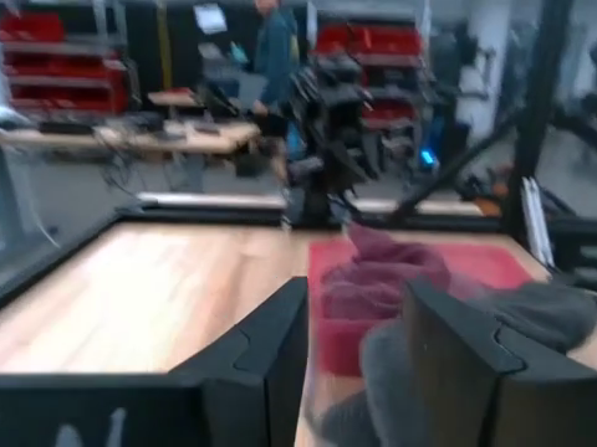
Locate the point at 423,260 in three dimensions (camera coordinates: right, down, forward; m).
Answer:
(0.130, 0.038, 0.411)

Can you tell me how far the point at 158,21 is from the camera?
429.7 cm

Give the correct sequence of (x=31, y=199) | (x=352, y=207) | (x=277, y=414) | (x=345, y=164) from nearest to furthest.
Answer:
(x=277, y=414)
(x=345, y=164)
(x=352, y=207)
(x=31, y=199)

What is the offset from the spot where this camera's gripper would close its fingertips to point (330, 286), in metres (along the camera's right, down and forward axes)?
(0.015, 0.041, 0.284)

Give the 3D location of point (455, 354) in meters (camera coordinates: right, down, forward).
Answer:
(0.028, 0.024, 0.071)

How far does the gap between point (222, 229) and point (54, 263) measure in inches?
10.60

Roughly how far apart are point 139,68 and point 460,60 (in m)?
3.373

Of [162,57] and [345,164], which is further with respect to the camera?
[162,57]

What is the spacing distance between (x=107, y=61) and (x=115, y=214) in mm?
4150

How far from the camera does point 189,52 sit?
14.313 feet

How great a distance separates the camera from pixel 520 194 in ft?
2.291

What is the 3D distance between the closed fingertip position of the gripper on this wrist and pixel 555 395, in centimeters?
6.5

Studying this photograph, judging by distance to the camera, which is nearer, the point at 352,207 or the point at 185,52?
the point at 352,207

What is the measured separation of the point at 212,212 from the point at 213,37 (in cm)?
408.7

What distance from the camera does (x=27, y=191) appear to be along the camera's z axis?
9.372 feet

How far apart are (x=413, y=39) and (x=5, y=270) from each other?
389.1 cm

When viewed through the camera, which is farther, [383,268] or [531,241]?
[531,241]

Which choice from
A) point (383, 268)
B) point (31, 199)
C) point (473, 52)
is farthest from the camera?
point (473, 52)

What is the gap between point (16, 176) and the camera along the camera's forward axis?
276.6 cm

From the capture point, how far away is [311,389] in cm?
37.0

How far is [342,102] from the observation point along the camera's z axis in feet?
1.739

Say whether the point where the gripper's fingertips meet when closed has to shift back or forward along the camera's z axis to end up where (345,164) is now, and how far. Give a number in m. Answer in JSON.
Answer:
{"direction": "forward", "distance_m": 0.405}

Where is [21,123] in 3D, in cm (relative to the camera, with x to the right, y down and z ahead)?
(-153.0, -55.4, 230.4)

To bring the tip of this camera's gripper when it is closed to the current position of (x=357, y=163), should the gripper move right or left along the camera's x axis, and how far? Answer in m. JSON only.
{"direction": "right", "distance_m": 0.064}

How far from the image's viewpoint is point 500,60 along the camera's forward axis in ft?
12.976

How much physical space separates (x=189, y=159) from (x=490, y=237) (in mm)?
2083

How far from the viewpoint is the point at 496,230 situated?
29.06 inches
